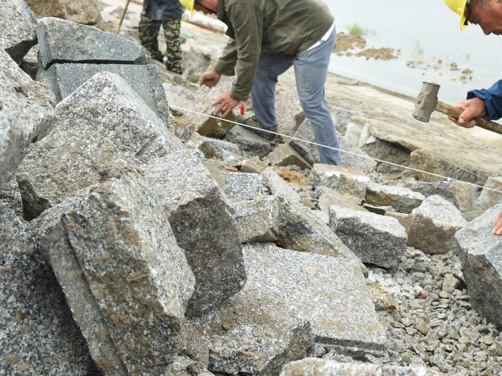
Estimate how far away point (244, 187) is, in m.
4.027
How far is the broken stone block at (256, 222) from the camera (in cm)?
334.8
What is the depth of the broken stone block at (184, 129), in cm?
505.9
